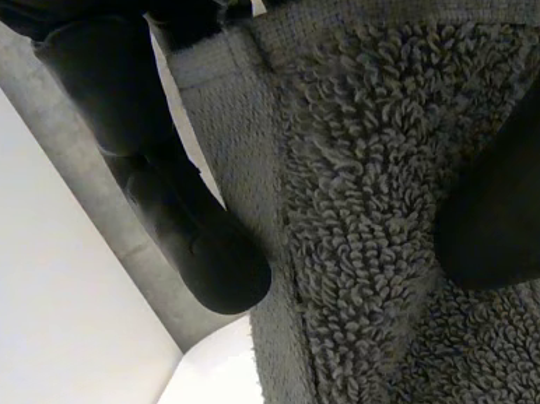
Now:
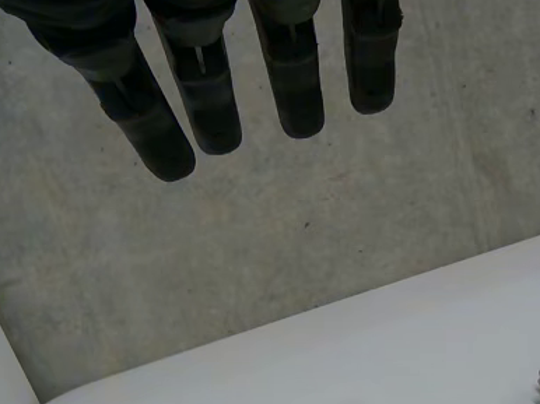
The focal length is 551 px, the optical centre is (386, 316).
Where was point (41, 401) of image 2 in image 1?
[182, 351]
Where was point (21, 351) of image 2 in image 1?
[158, 309]
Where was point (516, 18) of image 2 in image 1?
out of view
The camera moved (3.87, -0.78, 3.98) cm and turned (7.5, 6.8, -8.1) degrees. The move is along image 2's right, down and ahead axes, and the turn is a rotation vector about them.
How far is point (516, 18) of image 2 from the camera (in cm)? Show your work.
Match in image 1: out of view, so can't triangulate
Depth by eye ≈ 64.4 cm
